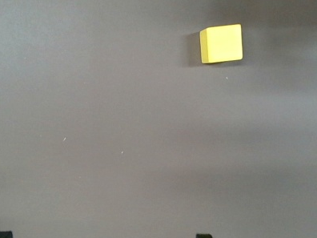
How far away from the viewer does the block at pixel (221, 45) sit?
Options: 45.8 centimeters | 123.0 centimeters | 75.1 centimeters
45.8 centimeters
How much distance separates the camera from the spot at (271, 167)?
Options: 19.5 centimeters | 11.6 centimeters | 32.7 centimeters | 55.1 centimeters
55.1 centimeters
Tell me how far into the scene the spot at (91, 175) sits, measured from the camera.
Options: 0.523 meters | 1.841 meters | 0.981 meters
0.523 meters
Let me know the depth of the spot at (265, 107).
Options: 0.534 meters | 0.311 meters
0.534 meters
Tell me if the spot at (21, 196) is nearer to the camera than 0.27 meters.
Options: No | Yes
No
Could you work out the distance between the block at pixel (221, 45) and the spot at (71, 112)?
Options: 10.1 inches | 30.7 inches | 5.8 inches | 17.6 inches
10.1 inches
